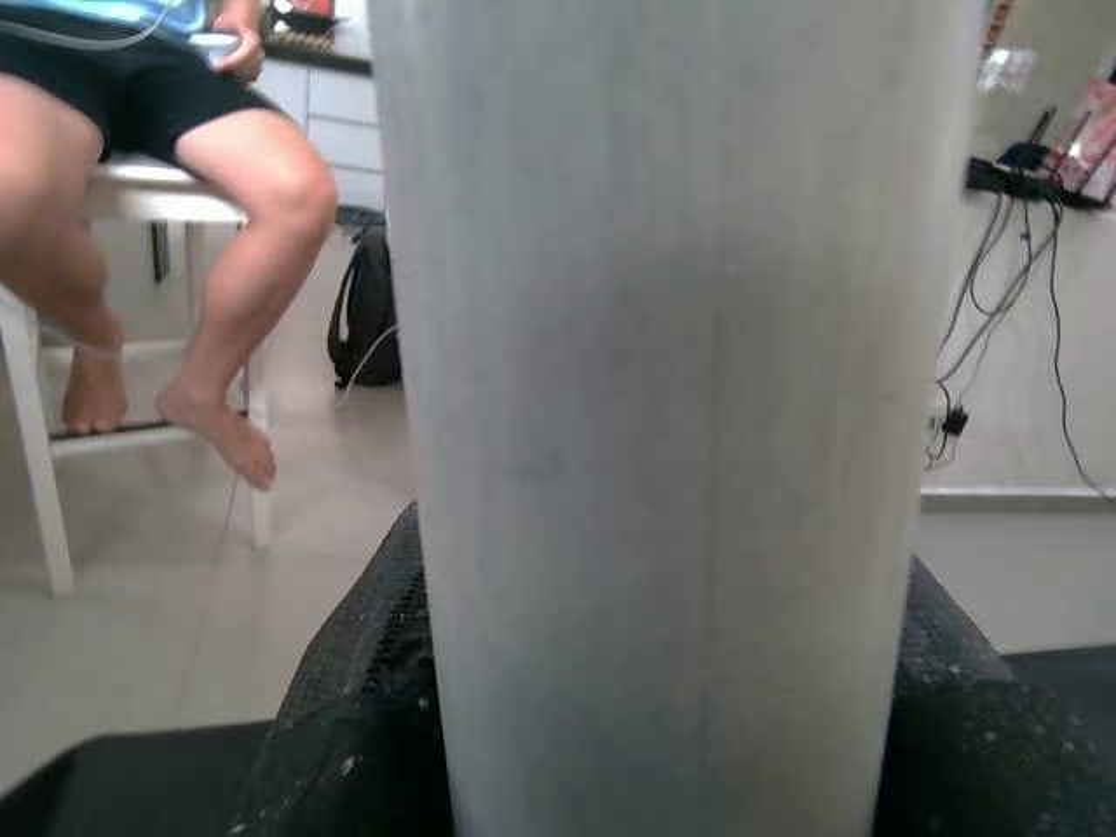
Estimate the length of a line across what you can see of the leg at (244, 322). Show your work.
True span ≈ 52.2 cm
Opposite edges: (234, 468), (261, 110)
Span in pixels = √((261 - 234)² + (468 - 110)²) = 359 px
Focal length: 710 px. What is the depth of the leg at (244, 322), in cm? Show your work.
Distance = focal length · true span / span in pixels = 710 · 52.2 / 359 = 103.2 cm
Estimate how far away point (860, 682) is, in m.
0.056
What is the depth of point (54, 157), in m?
0.808
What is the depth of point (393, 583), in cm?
6.9
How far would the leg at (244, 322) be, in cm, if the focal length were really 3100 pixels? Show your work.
Distance = focal length · true span / span in pixels = 3100 · 52.2 / 359 = 450.8 cm
